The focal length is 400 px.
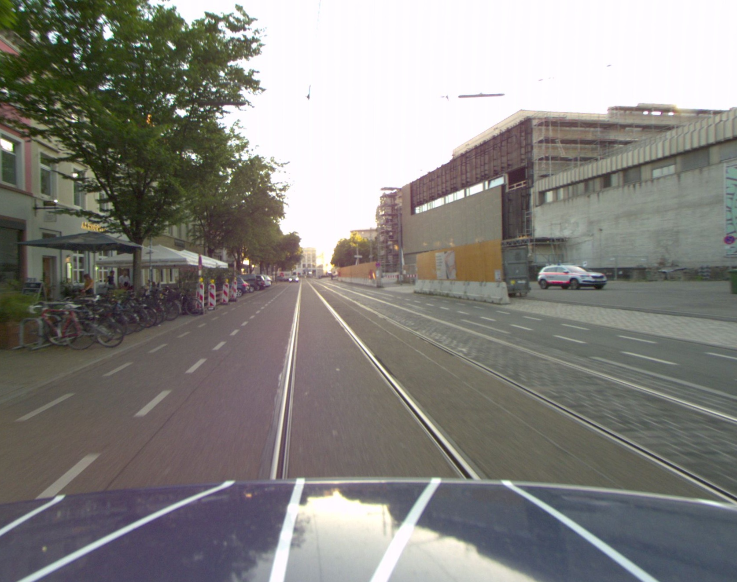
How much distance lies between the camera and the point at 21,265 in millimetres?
13231

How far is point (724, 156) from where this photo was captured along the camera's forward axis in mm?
33353

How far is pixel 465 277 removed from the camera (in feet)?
77.4

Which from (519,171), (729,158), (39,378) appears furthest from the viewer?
(519,171)

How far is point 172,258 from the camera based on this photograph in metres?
16.2

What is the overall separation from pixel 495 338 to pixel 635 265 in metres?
35.5

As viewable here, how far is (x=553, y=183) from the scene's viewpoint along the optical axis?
1873 inches

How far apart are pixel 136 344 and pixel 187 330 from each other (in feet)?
8.70

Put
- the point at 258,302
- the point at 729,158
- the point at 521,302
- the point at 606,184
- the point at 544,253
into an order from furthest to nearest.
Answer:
1. the point at 544,253
2. the point at 606,184
3. the point at 729,158
4. the point at 258,302
5. the point at 521,302

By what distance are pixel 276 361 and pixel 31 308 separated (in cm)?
599

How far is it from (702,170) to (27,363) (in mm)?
42762

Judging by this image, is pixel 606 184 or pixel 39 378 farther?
pixel 606 184

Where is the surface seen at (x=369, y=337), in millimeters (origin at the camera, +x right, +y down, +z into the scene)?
(-85, 1178, 10350)

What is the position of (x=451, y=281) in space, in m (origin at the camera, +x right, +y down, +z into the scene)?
(4.75, -0.58, 25.86)

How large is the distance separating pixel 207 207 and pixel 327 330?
18.1m

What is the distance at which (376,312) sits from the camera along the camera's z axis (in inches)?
651

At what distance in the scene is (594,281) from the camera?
26.5 metres

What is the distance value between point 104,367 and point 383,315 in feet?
33.4

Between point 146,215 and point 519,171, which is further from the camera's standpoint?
point 519,171

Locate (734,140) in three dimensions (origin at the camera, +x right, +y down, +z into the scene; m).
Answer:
(25.05, -10.62, 32.79)

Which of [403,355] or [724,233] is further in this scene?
[724,233]

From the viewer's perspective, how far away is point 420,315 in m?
15.6

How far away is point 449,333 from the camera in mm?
11163
